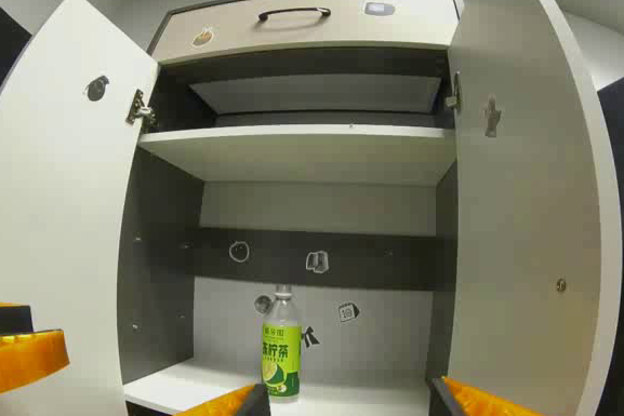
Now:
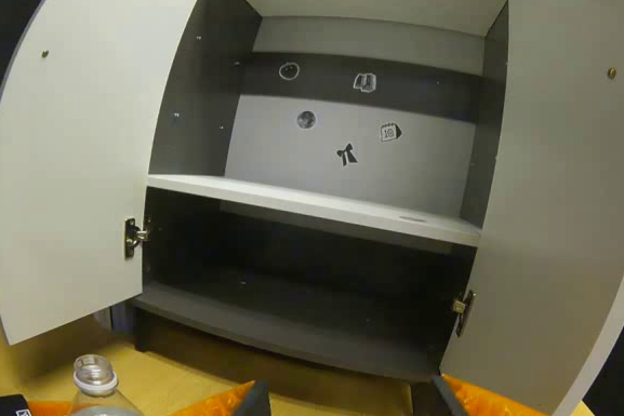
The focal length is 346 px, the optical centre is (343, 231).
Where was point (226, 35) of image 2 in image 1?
[167, 208]
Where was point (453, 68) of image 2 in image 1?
[405, 233]
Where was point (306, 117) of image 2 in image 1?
[263, 301]
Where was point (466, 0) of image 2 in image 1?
[413, 158]
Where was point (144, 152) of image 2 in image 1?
[114, 365]
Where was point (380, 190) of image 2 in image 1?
[345, 372]
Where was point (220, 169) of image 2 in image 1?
[188, 355]
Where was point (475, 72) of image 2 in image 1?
[428, 233]
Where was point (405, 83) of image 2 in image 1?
[357, 259]
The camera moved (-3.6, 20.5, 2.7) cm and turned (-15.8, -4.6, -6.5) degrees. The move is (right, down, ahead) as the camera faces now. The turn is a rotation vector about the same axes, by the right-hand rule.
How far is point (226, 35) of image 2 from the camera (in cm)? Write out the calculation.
Match in image 1: (167, 208)
Lens distortion: too large to triangulate
Depth ≈ 52.0 cm
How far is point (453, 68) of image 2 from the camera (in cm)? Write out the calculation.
Match in image 1: (405, 233)
Lens distortion: too large to triangulate
Depth ≈ 57.1 cm
